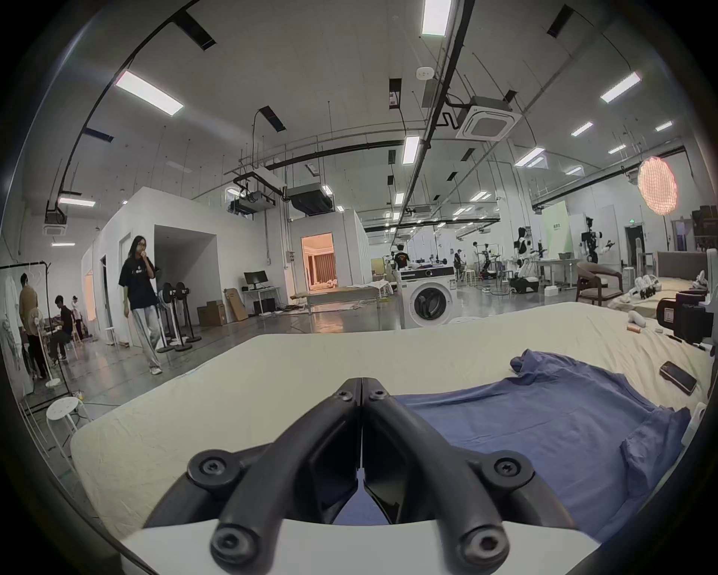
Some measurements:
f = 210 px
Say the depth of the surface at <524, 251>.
3.954m
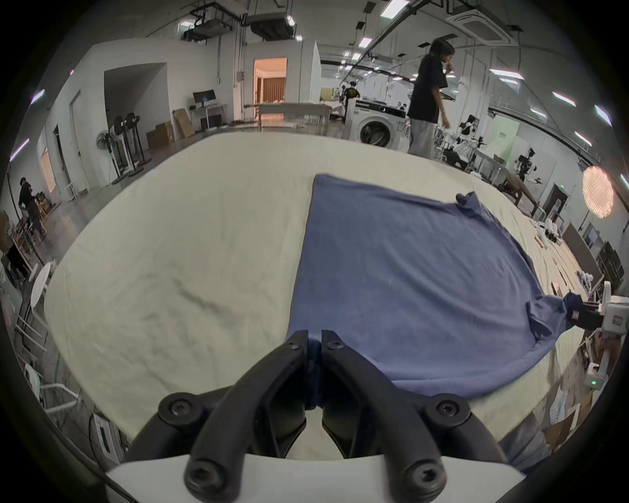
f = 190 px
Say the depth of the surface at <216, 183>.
0.401m
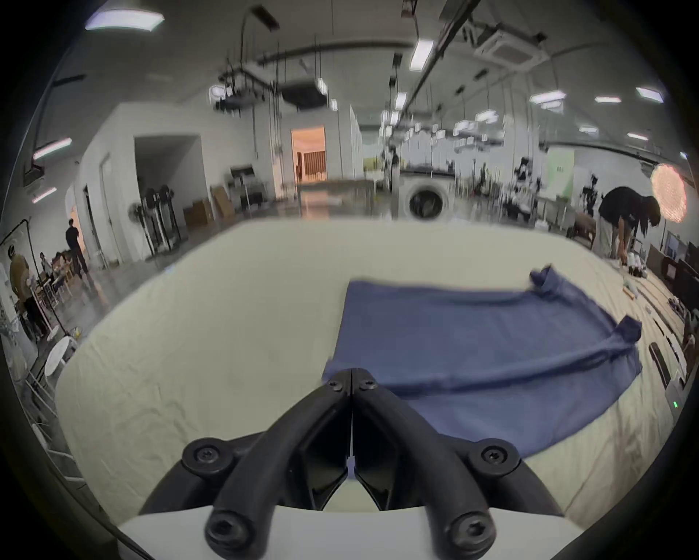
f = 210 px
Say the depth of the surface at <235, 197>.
4.952m
